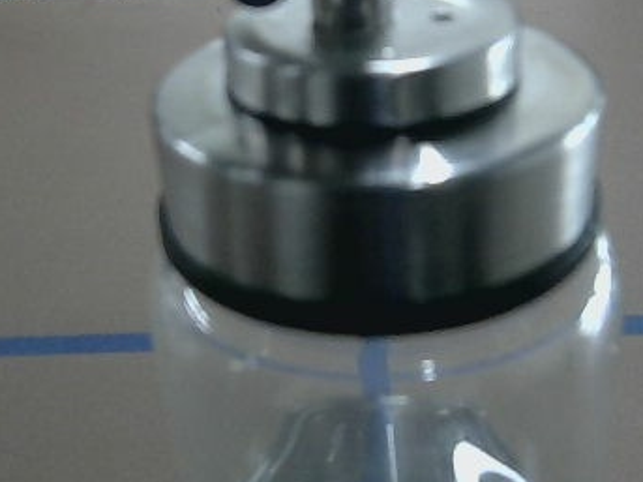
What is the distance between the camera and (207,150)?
8.6 cm

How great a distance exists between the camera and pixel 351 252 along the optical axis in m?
0.083

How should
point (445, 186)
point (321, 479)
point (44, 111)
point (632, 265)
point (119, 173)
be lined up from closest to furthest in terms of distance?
point (445, 186)
point (321, 479)
point (632, 265)
point (119, 173)
point (44, 111)

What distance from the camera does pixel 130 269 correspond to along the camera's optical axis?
35.5cm

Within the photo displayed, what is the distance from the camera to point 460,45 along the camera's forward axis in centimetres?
8.5

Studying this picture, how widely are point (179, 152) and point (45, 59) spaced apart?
49.9 cm

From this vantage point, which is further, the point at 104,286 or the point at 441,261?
the point at 104,286

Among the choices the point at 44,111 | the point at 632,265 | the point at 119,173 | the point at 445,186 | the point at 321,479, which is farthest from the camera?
the point at 44,111

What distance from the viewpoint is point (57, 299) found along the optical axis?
1.117ft

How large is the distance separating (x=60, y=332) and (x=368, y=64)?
0.265m

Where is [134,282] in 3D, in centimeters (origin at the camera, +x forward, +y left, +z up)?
(34.6, 7.5, -1.6)

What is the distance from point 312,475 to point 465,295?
10.4 centimetres

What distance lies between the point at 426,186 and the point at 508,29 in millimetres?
21

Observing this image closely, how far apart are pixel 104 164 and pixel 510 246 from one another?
368 mm

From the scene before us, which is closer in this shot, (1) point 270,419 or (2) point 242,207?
(2) point 242,207

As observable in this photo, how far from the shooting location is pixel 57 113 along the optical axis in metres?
0.481

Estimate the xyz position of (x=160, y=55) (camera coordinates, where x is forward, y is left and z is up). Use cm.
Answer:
(54.6, 10.2, 11.8)

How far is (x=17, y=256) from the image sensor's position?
0.367 m

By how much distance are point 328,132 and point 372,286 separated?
0.051 ft

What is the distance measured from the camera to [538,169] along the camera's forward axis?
84mm

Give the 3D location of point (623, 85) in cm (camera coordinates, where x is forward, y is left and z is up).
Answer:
(47.9, -16.8, 8.7)

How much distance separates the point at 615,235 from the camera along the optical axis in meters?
0.358

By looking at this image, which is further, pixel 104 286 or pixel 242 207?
pixel 104 286
